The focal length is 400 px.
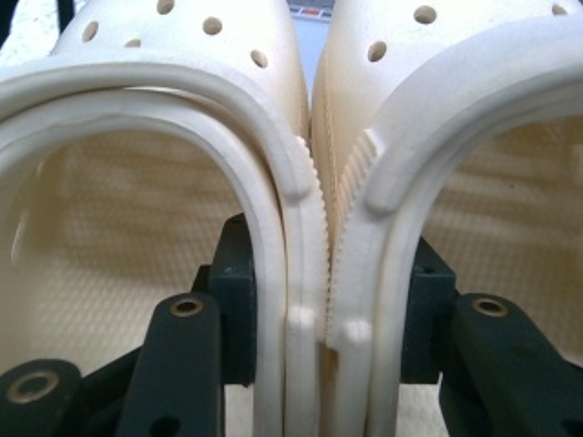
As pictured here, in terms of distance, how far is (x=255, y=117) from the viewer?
0.239 feet

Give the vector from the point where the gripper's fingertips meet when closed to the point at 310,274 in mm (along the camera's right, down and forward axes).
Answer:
(-1, 4, -36)

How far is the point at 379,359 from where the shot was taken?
77 millimetres

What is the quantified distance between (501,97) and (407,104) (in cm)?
1.4

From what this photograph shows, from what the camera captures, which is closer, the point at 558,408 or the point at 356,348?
the point at 558,408

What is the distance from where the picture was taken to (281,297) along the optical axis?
0.08 meters

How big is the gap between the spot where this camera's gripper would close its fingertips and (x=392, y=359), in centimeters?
4.4

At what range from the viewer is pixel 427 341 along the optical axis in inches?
3.17

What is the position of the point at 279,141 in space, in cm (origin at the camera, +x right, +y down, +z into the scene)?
(-0.2, -1.4, 7.4)

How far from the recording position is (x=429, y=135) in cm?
6.6

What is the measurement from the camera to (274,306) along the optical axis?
7.7cm

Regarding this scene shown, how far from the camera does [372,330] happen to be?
0.249 ft

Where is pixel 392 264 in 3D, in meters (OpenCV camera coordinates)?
(0.018, 0.009, 0.073)

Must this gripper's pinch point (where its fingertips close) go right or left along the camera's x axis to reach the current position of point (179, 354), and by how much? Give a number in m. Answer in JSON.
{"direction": "left", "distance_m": 0.022}

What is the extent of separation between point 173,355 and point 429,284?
0.158 ft

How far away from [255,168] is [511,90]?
45 millimetres

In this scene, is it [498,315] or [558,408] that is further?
[498,315]

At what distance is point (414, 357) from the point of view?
0.266ft

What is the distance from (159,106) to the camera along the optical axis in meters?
0.07

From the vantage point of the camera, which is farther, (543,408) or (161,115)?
(161,115)

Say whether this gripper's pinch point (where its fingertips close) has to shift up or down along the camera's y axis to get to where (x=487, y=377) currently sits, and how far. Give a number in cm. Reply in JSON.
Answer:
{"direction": "down", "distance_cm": 1.7}

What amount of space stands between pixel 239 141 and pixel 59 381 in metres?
0.05

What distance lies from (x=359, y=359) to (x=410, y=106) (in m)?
0.05

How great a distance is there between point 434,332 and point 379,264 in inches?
0.78

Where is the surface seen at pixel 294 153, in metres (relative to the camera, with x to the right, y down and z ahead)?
(0.000, -0.012, 0.075)
